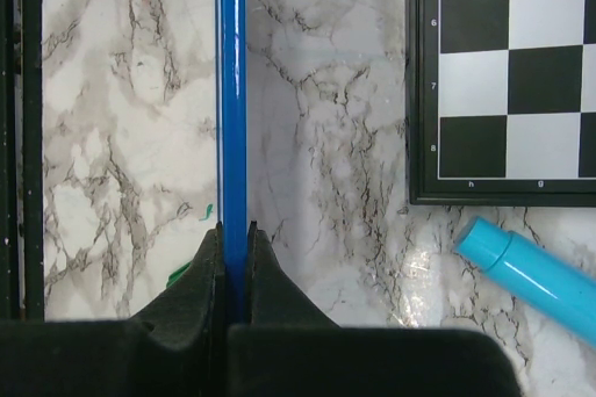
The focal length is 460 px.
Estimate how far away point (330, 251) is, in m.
0.305
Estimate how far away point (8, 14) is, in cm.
36.1
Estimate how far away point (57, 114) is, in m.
0.354
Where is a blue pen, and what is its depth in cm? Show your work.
Position in the image: (586, 307)
Opposite edges: (538, 309), (568, 264)
Size in the image = √((568 − 538)² + (309 − 264)²) = 54 px
Physical size ≈ 2.9 cm
Depth = focal length × physical size ÷ size in the image = 460 × 2.9 ÷ 54 = 24.7 cm
